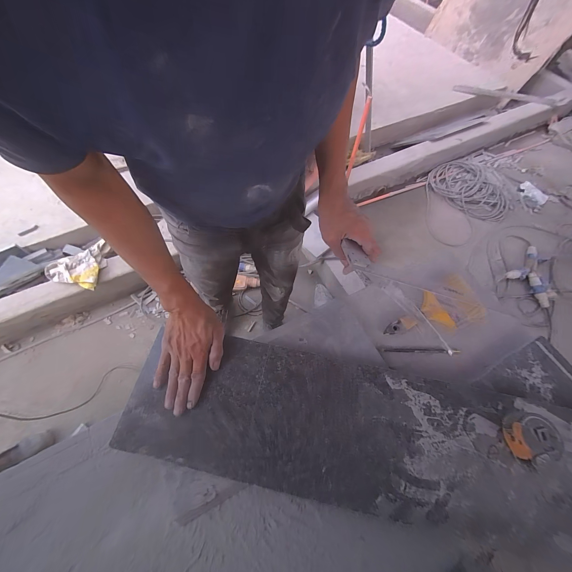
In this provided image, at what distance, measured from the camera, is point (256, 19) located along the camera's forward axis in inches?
5.99

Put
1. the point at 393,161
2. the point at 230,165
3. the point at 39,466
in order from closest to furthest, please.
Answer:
1. the point at 230,165
2. the point at 39,466
3. the point at 393,161

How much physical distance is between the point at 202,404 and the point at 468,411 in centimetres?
46.9

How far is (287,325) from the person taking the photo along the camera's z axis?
0.520 m

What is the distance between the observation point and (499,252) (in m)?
1.671

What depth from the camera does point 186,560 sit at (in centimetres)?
37.7

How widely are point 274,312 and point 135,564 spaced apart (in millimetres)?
791

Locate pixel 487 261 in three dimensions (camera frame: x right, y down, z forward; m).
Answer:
(1.325, -0.158, 1.609)

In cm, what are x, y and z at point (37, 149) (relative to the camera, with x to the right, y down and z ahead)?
(-21.2, -11.7, 20.9)

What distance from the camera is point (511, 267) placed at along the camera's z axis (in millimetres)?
1563

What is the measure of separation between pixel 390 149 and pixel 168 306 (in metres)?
2.381

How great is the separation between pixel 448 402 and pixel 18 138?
64.9cm

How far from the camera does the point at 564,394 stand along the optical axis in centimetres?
46.9

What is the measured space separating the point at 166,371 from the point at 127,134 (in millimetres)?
377

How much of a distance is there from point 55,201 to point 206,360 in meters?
1.779

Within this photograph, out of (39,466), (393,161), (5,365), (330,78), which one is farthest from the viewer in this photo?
(393,161)

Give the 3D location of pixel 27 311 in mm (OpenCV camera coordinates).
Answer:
(-1226, 120, 1160)

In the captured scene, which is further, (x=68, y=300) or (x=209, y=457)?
(x=68, y=300)

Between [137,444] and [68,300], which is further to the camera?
[68,300]

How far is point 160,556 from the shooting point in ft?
1.236

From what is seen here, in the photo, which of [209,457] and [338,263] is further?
[338,263]

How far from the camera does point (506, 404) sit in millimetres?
444

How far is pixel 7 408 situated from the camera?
110.7 centimetres
